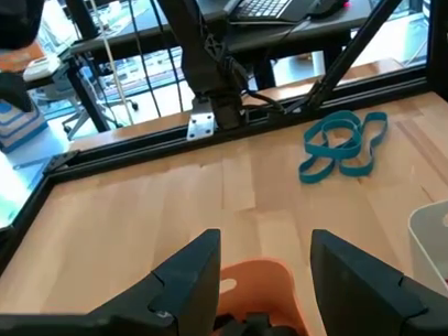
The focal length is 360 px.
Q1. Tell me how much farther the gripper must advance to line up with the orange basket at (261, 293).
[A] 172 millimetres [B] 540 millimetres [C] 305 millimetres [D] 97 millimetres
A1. A

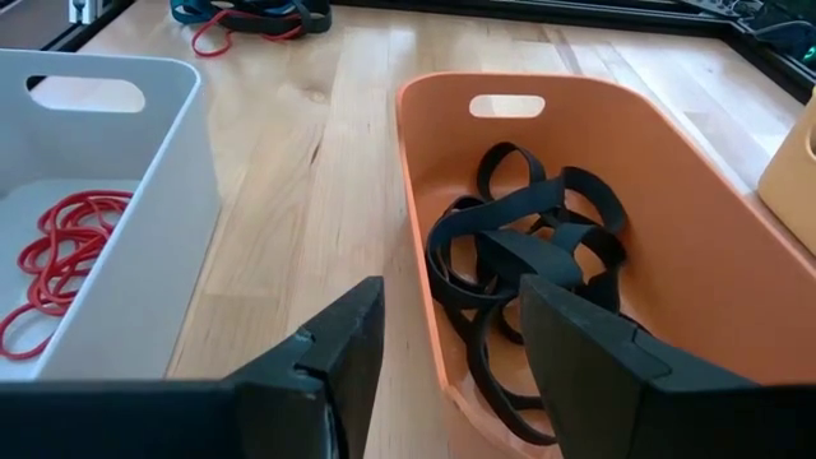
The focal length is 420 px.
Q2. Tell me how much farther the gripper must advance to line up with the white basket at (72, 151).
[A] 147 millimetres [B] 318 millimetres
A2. A

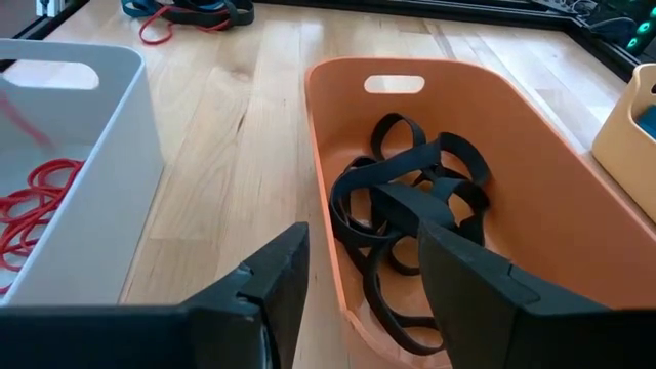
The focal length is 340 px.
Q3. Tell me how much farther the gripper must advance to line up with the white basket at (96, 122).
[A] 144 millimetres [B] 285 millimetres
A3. A

